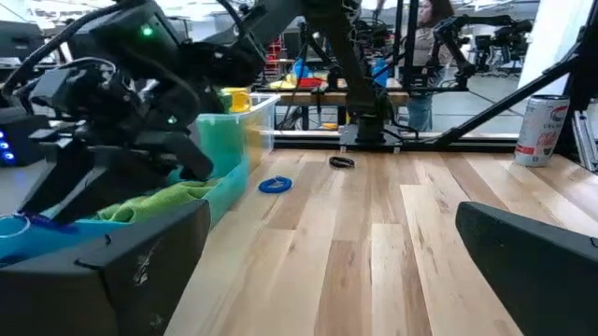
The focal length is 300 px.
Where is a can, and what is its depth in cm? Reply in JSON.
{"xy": [547, 108], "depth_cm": 61.4}
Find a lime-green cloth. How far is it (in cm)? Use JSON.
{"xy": [142, 206], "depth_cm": 38.2}
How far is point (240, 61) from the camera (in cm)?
36.3
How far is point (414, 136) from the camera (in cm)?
78.9
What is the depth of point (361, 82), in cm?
65.1
